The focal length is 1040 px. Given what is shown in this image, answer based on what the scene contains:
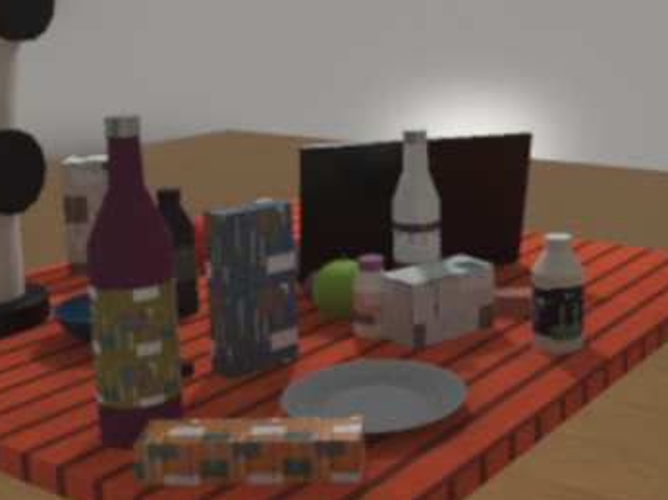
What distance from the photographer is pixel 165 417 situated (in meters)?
1.005

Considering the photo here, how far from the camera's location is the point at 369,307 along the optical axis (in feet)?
4.099

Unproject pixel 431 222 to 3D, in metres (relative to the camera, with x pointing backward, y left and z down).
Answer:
(-1.317, -0.124, -0.034)

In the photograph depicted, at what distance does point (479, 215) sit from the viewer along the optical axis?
4.866 ft

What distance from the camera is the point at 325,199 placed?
1423mm

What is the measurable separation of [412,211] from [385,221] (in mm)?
152

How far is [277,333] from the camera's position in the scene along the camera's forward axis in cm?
117.7

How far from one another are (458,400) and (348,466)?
161mm

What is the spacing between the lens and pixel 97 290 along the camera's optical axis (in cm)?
97.3

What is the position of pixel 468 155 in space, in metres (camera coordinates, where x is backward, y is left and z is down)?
(-1.431, -0.186, -0.130)

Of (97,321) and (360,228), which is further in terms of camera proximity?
(360,228)

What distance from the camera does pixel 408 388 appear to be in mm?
1088

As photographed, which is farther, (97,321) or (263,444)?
(97,321)

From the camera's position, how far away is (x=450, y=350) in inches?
47.24

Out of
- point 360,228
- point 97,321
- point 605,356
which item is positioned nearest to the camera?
point 97,321

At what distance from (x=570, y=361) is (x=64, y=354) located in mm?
577

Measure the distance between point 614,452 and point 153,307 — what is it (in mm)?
1582
